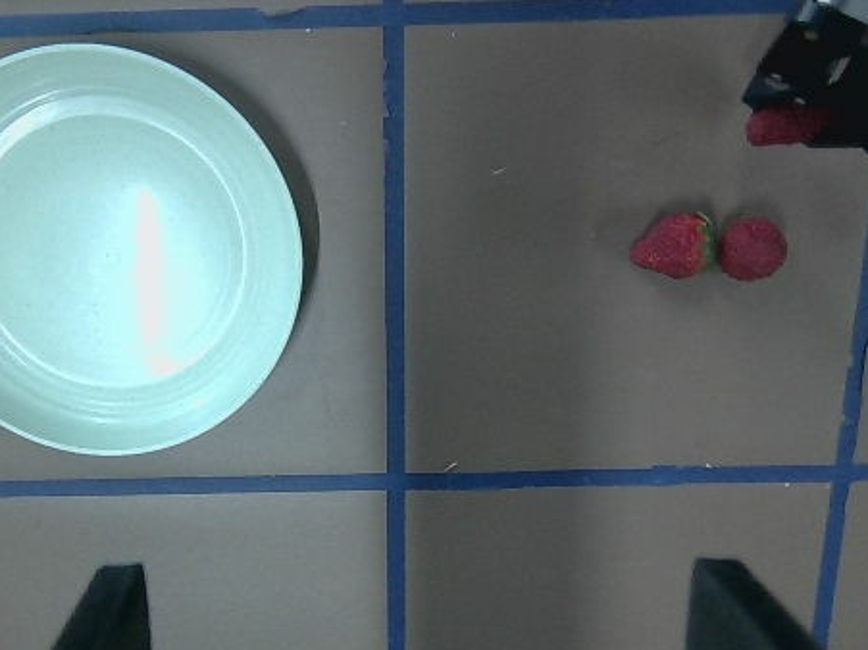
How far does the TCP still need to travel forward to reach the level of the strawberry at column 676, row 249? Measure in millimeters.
282
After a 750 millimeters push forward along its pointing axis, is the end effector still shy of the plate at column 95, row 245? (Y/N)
N
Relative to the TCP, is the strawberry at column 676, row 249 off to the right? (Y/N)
Y
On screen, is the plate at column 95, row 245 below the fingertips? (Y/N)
N
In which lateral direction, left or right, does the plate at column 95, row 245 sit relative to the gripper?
left
